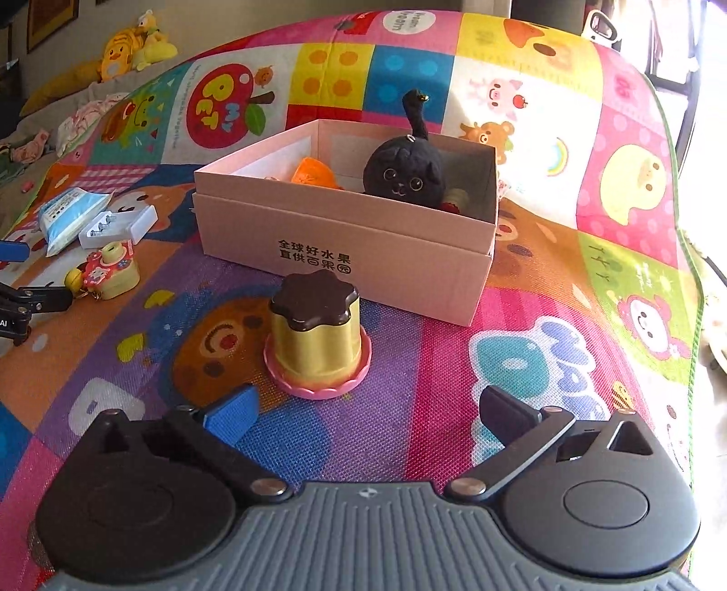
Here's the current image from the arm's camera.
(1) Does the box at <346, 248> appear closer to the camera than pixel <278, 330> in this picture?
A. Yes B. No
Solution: B.
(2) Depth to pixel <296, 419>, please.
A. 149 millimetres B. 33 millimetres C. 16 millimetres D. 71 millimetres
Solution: A.
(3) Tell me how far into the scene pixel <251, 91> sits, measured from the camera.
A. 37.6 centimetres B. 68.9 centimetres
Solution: A.
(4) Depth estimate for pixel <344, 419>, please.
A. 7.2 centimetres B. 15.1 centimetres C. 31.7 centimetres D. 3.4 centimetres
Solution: B.
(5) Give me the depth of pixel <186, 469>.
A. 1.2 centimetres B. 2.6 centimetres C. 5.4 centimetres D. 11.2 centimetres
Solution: C.
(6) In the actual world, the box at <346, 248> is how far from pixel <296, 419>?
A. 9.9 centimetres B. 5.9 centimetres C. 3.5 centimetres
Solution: A.
